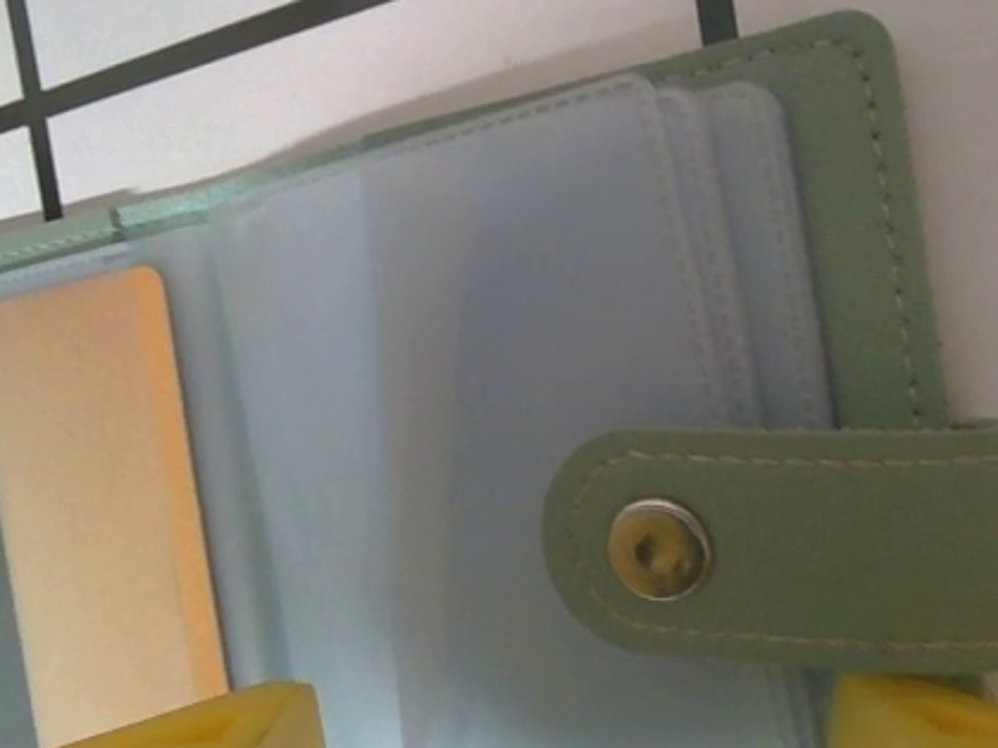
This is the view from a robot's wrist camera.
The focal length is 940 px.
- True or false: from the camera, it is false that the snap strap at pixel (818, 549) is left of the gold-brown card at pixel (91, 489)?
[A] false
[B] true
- [B]
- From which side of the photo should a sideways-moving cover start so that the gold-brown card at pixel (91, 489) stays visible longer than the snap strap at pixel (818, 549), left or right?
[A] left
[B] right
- [B]
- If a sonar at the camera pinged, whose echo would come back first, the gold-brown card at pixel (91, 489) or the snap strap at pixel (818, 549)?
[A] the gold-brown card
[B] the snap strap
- [B]
